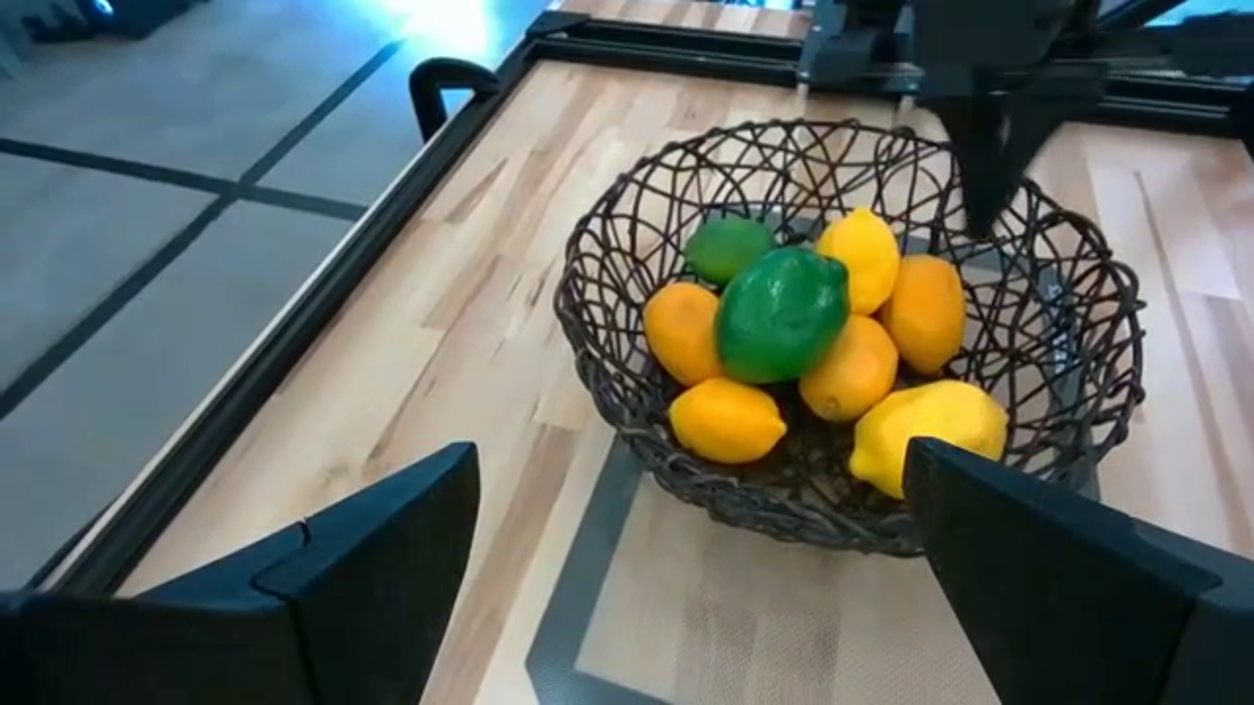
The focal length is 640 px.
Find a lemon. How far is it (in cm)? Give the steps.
Pixel: (859, 243)
Endpoints: (841, 220), (887, 297)
Span in the image = √((887 − 841)² + (297 − 220)²) = 90 px
Physical span ≈ 5.7 cm
Distance from the camera = focal length × physical span / span in the image = 640 × 5.7 / 90 = 40.5 cm
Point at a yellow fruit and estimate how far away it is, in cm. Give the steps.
Pixel: (729, 427)
Endpoints: (706, 380), (746, 461)
Span in the image = √((746 − 706)² + (461 − 380)²) = 90 px
Physical span ≈ 5.3 cm
Distance from the camera = focal length × physical span / span in the image = 640 × 5.3 / 90 = 37.7 cm
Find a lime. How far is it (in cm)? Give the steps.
Pixel: (729, 241)
Endpoints: (695, 268), (755, 221)
Span in the image = √((755 − 695)² + (268 − 221)²) = 76 px
Physical span ≈ 5.6 cm
Distance from the camera = focal length × physical span / span in the image = 640 × 5.6 / 76 = 47.2 cm
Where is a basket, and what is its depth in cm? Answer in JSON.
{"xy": [769, 157], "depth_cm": 59.5}
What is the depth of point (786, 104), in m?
0.669
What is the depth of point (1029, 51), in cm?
26.2
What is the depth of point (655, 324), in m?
0.412
